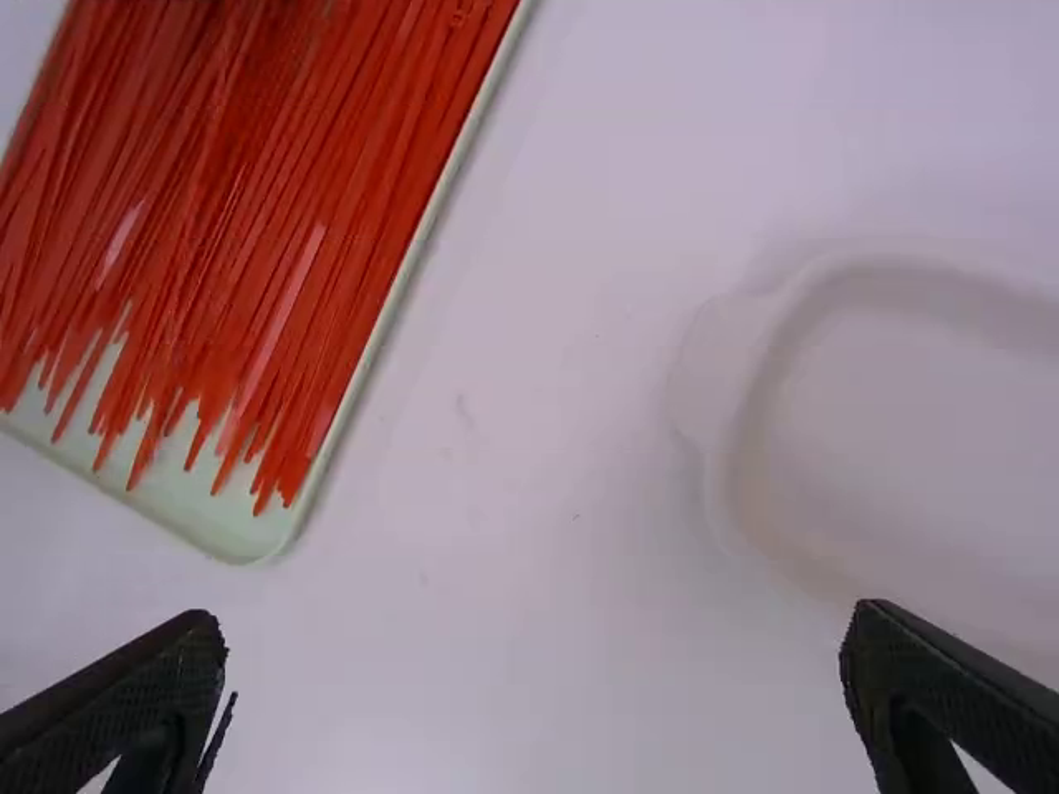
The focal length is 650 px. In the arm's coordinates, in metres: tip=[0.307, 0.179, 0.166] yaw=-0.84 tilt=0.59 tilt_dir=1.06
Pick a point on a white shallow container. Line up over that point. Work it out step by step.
White shallow container: at (866, 404)
Where the gripper would land: (636, 527)
Error right in the picture ≈ 0.098 m
Error up in the picture ≈ 0.051 m
Picture right, in the arm's axes = (cos(yaw), sin(yaw)) = (cos(-0.84), sin(-0.84)) = (0.667, -0.745)
Picture up, in the arm's axes = (-sin(yaw), cos(yaw)) = (0.745, 0.667)
Move = error right × picture right + error up × picture up = 0.098 × (0.667, -0.745) + 0.051 × (0.745, 0.667) = (0.103, -0.039) m
Target = tip + move = (0.307, 0.179) + (0.103, -0.039) = (0.410, 0.140) m
Distance to move = √(0.103² + (-0.039)²) = 0.110 m
Lined up before the move (within 0.02 m)? 0.110 ≥ 0.02, so no
